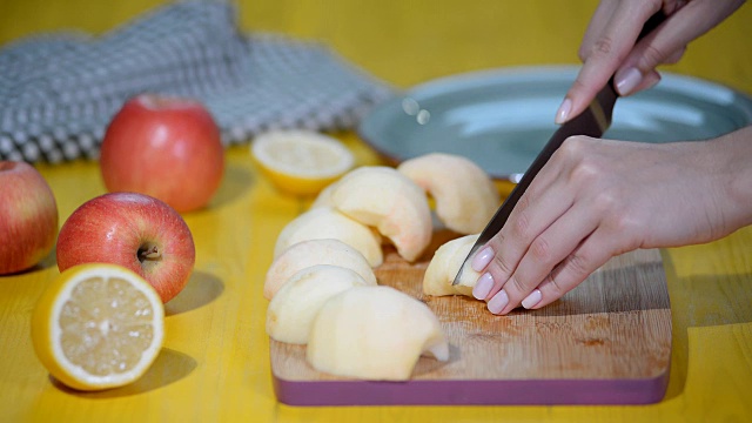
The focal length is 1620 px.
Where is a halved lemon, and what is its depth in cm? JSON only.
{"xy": [98, 327], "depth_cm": 78.2}
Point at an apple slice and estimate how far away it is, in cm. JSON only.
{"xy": [374, 335], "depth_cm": 76.5}
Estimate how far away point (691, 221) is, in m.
0.786
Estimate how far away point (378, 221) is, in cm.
91.5
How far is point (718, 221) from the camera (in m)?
0.788
